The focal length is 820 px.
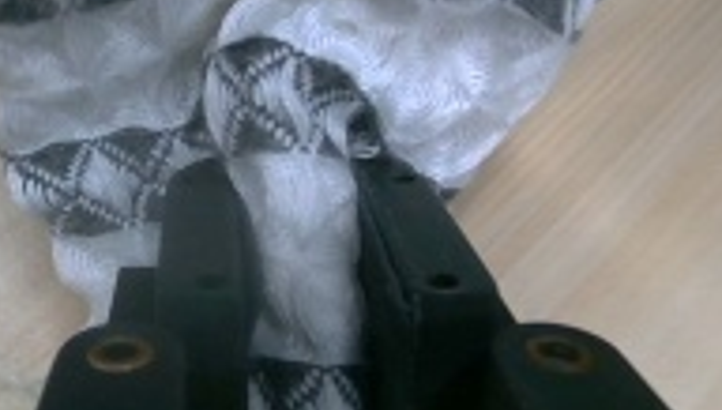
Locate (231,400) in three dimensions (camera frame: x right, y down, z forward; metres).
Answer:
(-0.011, 0.017, 0.070)

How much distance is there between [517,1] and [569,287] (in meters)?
0.088

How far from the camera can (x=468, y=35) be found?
8.2cm

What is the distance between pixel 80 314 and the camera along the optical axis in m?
0.121

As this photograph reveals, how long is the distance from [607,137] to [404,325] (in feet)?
0.361

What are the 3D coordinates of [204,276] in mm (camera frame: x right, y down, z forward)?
(-14, 6, 71)

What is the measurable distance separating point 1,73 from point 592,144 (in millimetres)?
123

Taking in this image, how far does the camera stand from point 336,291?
0.264ft

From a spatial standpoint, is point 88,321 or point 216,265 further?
point 88,321

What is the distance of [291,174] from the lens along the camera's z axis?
77 mm

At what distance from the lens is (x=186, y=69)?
7.9 cm

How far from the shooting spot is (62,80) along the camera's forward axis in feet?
0.248

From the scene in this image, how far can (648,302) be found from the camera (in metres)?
0.164

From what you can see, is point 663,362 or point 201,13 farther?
point 663,362

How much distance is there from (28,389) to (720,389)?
0.408 feet

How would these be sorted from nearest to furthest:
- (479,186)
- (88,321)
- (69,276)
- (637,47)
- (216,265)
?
(216,265) → (69,276) → (88,321) → (479,186) → (637,47)

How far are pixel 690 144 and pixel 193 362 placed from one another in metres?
0.138

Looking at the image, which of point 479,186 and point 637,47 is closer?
point 479,186

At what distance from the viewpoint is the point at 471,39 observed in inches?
3.27

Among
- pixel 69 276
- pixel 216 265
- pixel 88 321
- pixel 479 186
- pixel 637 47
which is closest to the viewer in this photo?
pixel 216 265

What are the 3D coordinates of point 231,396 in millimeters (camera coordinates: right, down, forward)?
(-11, 16, 70)

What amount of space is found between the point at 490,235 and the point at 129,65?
3.61 inches

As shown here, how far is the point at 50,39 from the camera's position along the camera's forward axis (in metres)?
0.072
